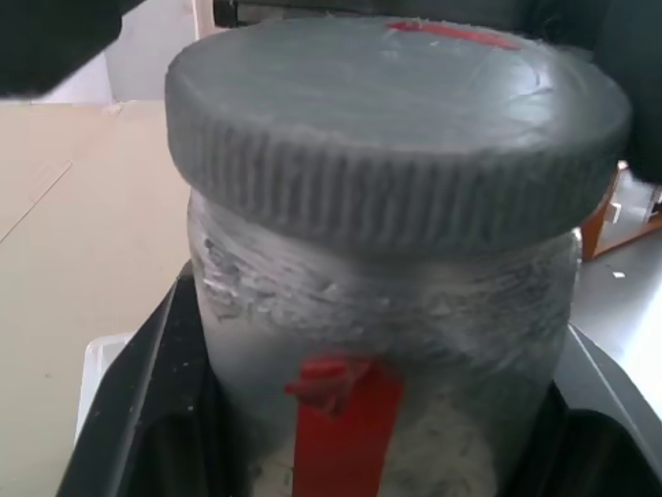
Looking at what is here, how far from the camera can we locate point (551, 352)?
0.208 ft

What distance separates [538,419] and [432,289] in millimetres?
25

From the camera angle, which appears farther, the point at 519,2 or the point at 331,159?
the point at 519,2

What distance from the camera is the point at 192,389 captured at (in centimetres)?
6.1

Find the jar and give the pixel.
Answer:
[386,348]

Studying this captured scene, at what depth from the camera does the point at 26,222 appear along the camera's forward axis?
0.408 metres

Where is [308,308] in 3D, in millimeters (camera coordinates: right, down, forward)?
(-2, 6, 56)

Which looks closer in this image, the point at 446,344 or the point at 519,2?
the point at 446,344

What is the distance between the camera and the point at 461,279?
57mm

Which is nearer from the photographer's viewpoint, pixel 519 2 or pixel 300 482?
pixel 300 482

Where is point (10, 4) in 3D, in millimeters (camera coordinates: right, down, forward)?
(-43, -32, 67)

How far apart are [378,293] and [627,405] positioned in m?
0.034

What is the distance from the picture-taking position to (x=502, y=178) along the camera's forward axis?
0.053 metres

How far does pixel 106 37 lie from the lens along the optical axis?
3.21 inches

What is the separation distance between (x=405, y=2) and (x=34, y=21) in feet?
0.200

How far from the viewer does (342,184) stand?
2.07 inches

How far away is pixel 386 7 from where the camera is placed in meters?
0.095

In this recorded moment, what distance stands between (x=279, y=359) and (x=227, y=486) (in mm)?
23
